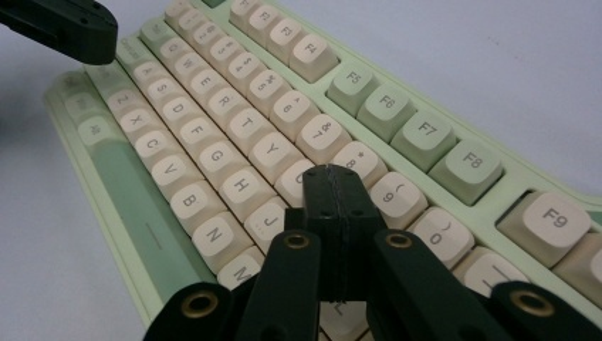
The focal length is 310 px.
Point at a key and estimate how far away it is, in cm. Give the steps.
Location: (545, 223)
Edge pixels: (525, 249), (565, 199)
Apparent span = √((565 − 525)² + (249 − 199)²) = 64 px
True span ≈ 1.9 cm
Distance = focal length × true span / apparent span = 310 × 1.9 / 64 = 9.2 cm
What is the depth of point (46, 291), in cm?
14.1
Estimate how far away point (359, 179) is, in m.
0.101
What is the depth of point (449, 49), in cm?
18.6
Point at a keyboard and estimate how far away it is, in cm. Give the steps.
Location: (233, 101)
Edge pixels: (72, 161), (528, 163)
Apparent span = √((528 − 72)² + (163 − 161)²) = 456 px
True span ≈ 19.8 cm
Distance = focal length × true span / apparent span = 310 × 19.8 / 456 = 13.5 cm
